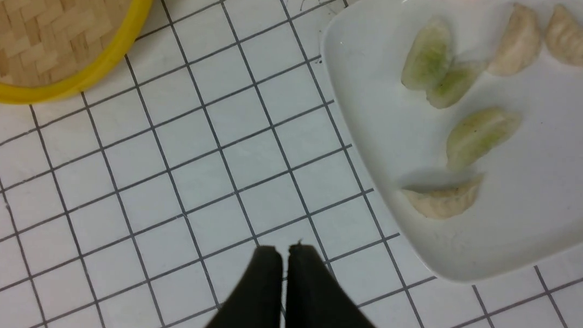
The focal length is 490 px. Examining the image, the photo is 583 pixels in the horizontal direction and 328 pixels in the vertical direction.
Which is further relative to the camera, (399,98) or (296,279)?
(399,98)

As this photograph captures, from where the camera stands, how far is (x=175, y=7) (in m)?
0.424

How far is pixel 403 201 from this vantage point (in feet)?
1.250

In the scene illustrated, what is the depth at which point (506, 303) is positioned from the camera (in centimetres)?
37.6

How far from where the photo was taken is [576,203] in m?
0.376

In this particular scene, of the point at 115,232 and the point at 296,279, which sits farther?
the point at 115,232

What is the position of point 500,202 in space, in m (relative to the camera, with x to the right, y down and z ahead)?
(0.158, 0.029, 0.380)

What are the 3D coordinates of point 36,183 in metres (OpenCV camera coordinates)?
(-0.220, 0.017, 0.417)

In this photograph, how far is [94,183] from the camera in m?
0.412

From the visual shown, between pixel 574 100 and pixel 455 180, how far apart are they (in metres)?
0.108

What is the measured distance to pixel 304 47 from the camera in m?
0.410

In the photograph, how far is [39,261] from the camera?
1.341 feet

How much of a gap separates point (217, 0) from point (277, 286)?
37.1 centimetres

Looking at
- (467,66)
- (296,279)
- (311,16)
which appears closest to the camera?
(296,279)

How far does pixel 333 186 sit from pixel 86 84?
0.718 feet

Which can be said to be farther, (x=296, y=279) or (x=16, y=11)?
(x=16, y=11)

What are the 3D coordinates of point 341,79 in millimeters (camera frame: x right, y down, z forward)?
(40, -67, 389)

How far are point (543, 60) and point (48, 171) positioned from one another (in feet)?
1.360

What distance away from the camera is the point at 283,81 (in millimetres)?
408

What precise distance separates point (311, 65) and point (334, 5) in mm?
55

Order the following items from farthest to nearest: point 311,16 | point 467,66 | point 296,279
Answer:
point 311,16
point 467,66
point 296,279

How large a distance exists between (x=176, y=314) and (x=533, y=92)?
33.1cm

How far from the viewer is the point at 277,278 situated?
0.097 metres
